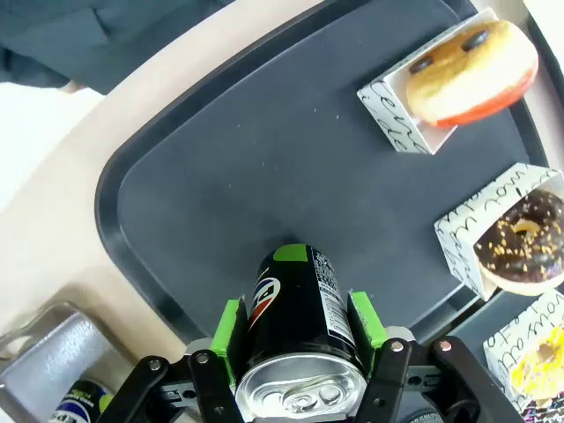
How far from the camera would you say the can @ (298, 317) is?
roughly 4.7 inches
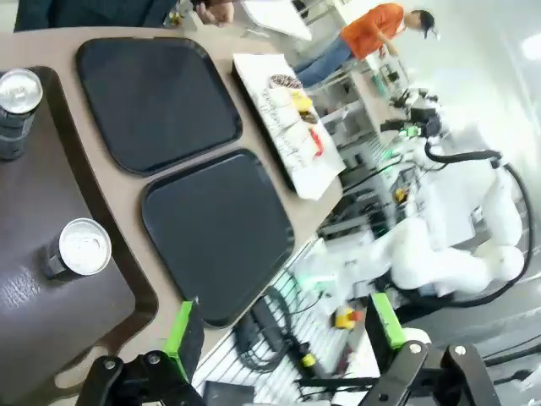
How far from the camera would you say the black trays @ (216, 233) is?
roughly 20.9 inches
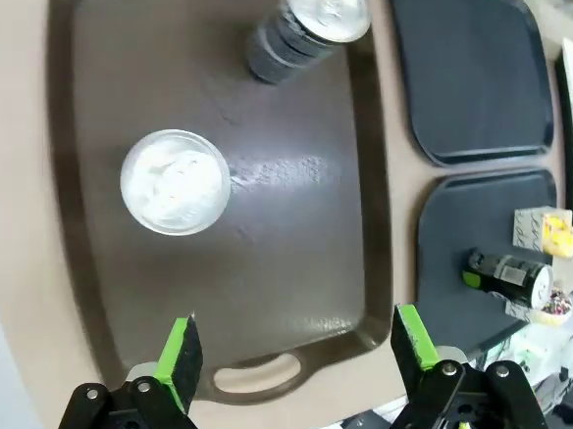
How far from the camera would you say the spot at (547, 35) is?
roughly 17.8 inches
